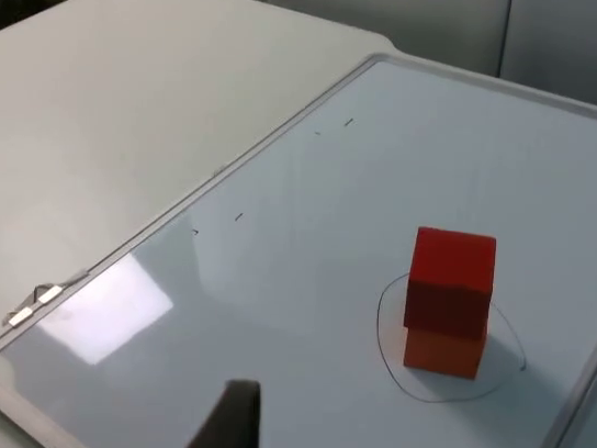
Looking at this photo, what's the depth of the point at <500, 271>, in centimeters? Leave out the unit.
54.2
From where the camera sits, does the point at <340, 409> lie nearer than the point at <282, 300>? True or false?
true
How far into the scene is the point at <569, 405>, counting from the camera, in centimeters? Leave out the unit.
44.8
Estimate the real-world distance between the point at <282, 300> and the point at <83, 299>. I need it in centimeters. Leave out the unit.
16.3
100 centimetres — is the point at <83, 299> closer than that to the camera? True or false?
true
